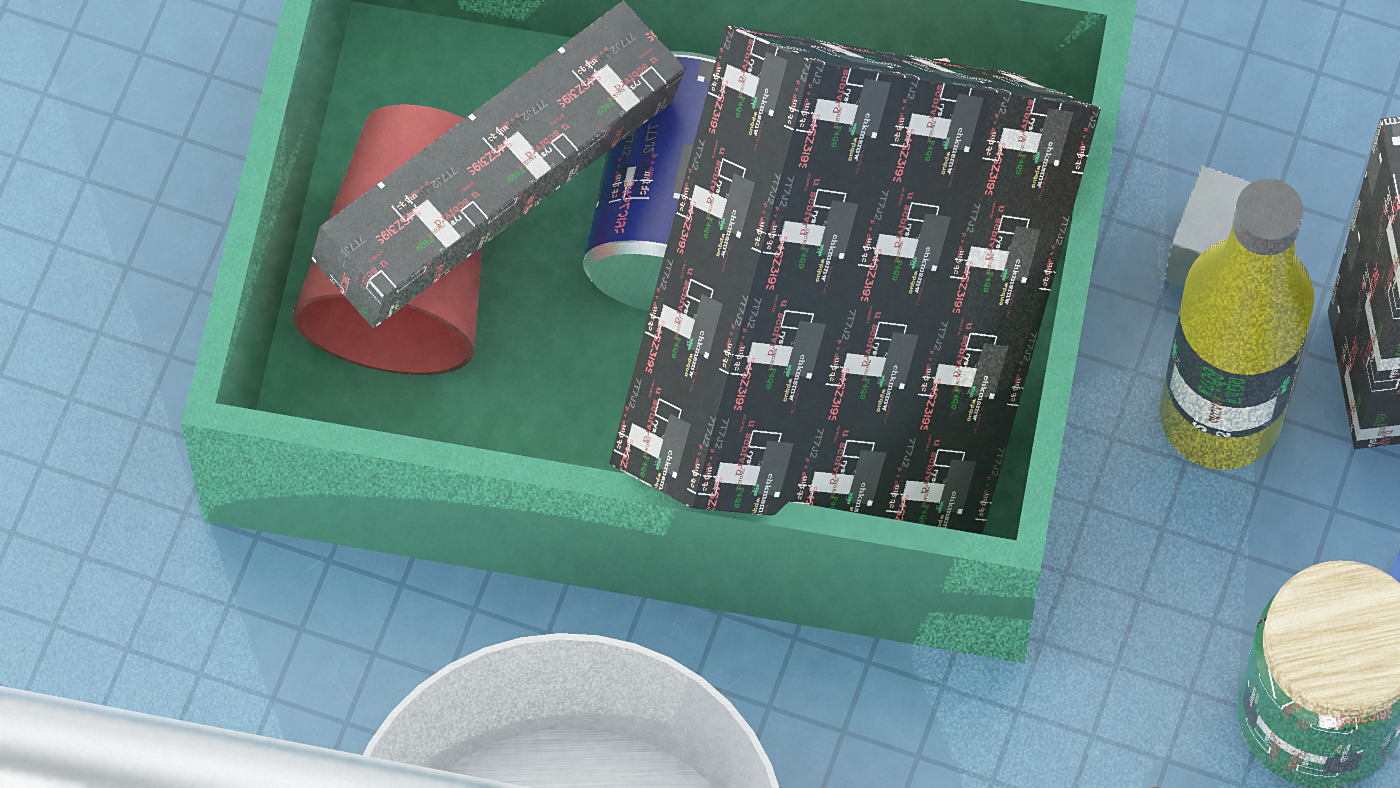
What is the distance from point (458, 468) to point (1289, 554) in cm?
41.2

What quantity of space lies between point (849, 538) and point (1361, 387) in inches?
10.95

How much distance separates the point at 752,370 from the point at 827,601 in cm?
15.7

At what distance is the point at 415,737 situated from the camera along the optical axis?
2.434m

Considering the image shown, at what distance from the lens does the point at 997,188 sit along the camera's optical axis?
244.7 centimetres

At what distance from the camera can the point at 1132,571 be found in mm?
2544

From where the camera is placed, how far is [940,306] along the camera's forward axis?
8.031ft

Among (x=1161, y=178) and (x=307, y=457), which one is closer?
(x=307, y=457)

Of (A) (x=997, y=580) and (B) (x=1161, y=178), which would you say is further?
(B) (x=1161, y=178)

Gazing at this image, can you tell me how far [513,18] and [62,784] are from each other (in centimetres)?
81.8

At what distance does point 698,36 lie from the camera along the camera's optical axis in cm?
262.7

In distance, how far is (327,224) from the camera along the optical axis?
2.459m

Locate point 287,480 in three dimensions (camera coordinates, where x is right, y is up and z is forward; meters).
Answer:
(-0.193, -0.040, 2.483)

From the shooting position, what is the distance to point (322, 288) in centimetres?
251.3

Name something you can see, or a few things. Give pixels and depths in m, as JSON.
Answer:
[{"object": "jar", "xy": [1325, 676], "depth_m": 2.408}, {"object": "box", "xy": [852, 282], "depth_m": 2.411}]

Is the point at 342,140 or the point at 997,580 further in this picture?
the point at 342,140

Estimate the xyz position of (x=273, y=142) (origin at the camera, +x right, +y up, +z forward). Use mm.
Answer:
(-201, 118, 2500)

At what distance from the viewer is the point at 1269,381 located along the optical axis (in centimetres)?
247.2
